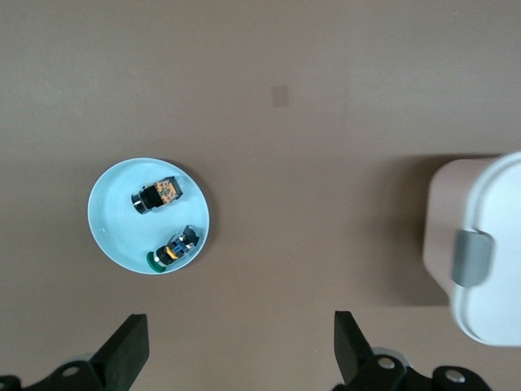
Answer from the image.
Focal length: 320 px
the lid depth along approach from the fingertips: 18.4 cm
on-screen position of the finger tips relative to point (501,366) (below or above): above
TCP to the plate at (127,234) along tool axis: 33.7 cm
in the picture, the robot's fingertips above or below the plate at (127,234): below
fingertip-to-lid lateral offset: 26.0 cm to the right
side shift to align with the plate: 20.7 cm to the left
